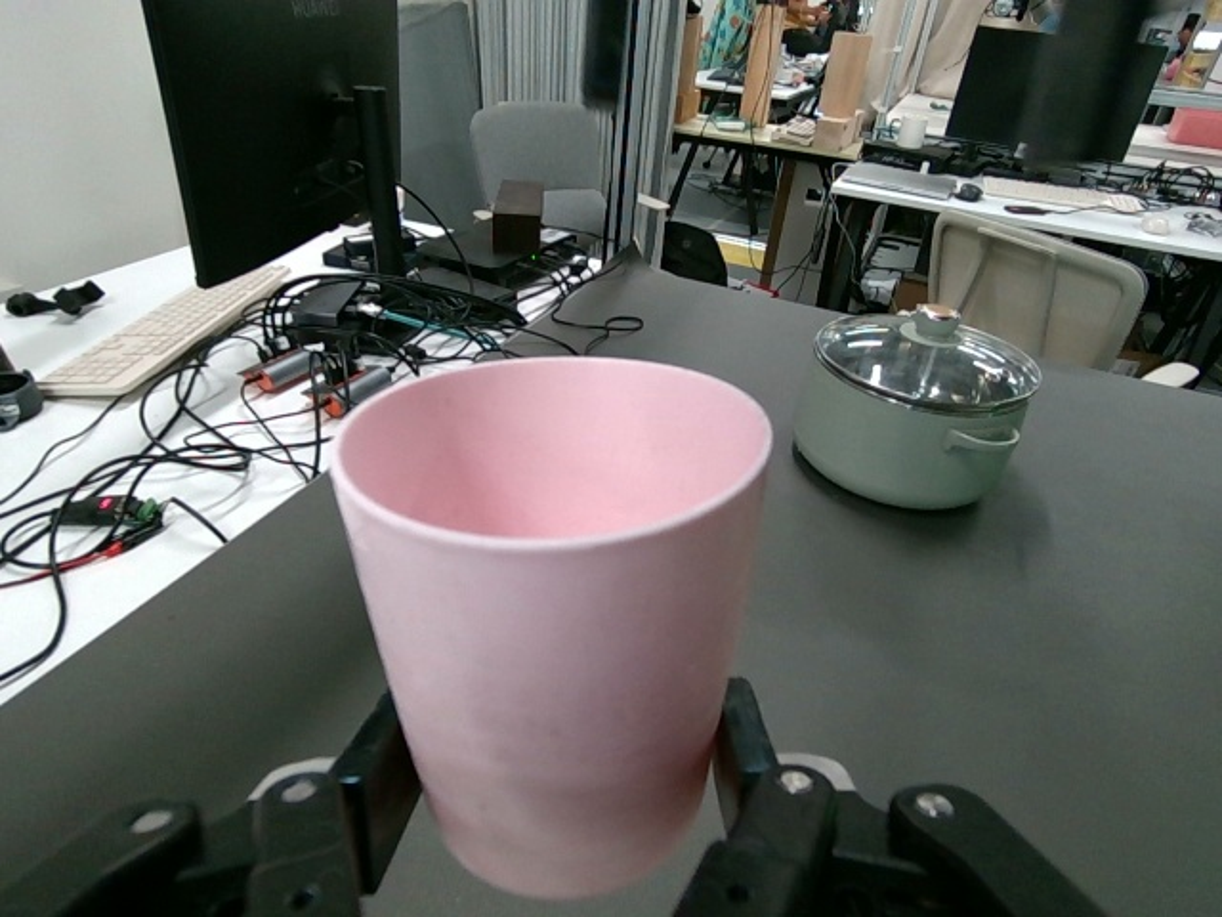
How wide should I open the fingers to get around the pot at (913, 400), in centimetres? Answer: 21.7 cm
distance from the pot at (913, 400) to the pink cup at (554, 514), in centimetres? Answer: 64.9 cm
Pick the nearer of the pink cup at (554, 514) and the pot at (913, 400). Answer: the pink cup
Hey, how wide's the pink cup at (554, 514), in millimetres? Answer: 56 mm
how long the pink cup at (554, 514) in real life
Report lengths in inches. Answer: 3.9 in
